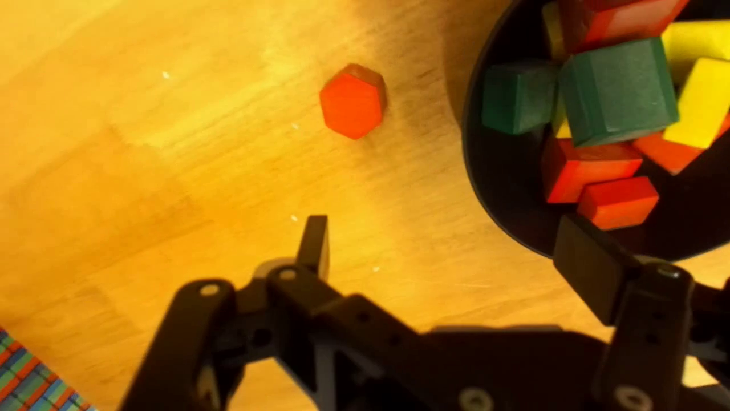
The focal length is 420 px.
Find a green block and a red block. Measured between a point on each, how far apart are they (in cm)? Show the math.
Green block: at (617, 89), depth ≈ 18.2 cm
Red block: at (576, 167), depth ≈ 22.4 cm
Gap across the image ≈ 3.0 cm
Depth gap = 22.4 − 18.2 = 4.2 cm
Straight-line distance = √(gap across the image² + depth gap²) = √(3.0² + 4.2²) = 5.2 cm
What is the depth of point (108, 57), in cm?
27.3
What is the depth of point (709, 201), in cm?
22.8
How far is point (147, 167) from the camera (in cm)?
30.8
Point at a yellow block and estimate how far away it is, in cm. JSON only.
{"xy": [703, 103], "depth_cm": 18.7}
